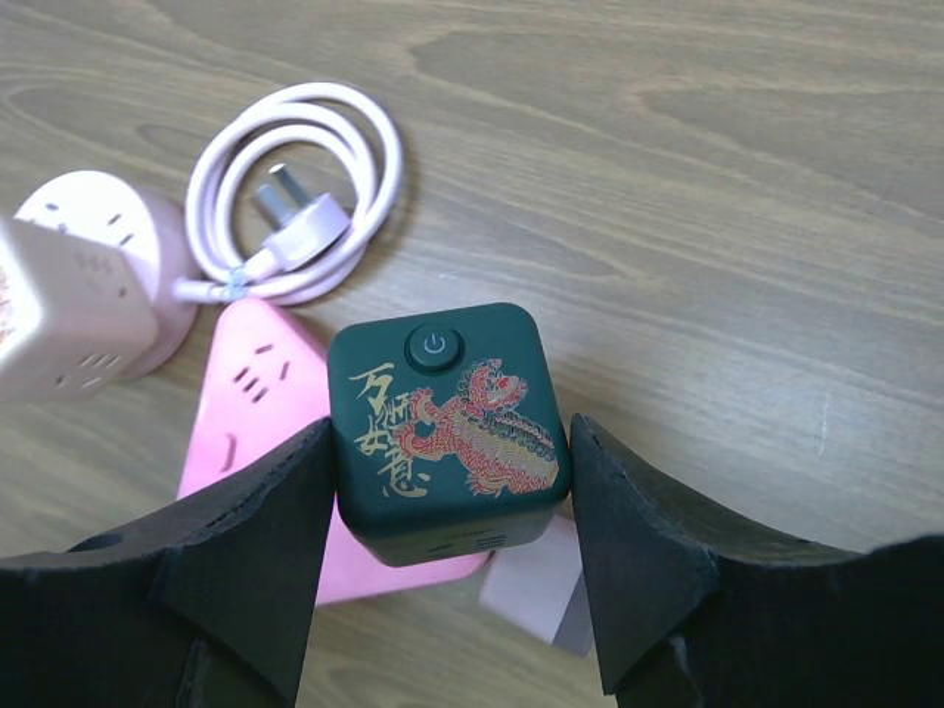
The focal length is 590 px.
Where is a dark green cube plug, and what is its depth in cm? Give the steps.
Pixel: (453, 456)
Edges: (338, 451), (559, 417)
Size in the image = sqrt((559 - 338)**2 + (451 - 417)**2) = 224 px
Actual size ~ 5.4 cm
Depth = focal length * actual size / size in the image = 590 * 5.4 / 224 = 14.2 cm
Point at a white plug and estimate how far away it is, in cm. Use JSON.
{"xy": [93, 316], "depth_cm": 22.4}
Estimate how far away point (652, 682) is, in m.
0.08
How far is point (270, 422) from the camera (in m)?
0.23
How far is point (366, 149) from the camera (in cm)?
25.9
